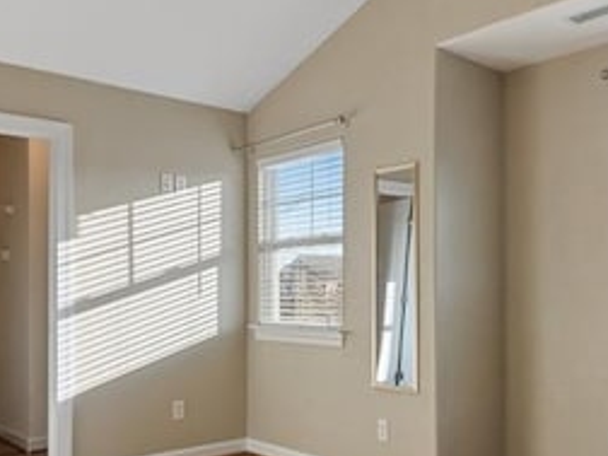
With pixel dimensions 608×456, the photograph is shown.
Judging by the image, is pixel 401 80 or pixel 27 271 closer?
pixel 401 80

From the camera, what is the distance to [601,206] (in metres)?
3.74

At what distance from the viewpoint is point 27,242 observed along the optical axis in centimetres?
584

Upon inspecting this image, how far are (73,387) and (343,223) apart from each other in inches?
79.8

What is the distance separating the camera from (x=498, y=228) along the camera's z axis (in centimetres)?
421

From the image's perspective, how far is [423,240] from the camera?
3.95 meters

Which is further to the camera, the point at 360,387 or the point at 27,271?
the point at 27,271

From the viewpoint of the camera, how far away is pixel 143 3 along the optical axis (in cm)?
427

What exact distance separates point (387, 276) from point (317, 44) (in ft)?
5.57

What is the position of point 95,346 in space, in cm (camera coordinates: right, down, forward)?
(-134, 79, 460)

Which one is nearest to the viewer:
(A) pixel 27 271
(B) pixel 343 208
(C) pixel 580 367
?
(C) pixel 580 367

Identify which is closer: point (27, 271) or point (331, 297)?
point (331, 297)

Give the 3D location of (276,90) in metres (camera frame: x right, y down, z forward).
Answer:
(-0.17, -0.97, 5.22)

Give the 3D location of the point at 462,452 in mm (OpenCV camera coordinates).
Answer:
(936, 1326, 3859)

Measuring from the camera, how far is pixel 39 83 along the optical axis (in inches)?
181

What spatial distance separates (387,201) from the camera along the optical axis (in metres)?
4.25

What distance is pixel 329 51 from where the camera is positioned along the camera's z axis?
4801 mm

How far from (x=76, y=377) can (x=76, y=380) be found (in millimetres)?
15

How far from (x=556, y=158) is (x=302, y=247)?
184 cm

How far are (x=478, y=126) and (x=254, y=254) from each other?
6.53 feet

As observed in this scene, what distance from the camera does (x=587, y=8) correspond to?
3.40m

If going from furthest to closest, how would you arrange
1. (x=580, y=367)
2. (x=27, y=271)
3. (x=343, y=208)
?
(x=27, y=271) → (x=343, y=208) → (x=580, y=367)

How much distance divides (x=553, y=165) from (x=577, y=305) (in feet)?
2.76
